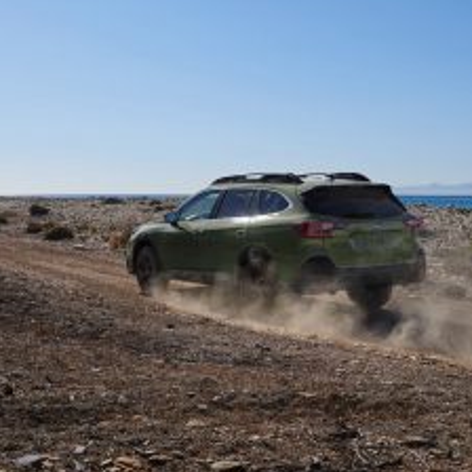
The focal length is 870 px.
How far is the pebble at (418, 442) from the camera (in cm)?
555.1
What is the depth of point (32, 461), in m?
4.949
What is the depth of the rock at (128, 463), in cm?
501.4
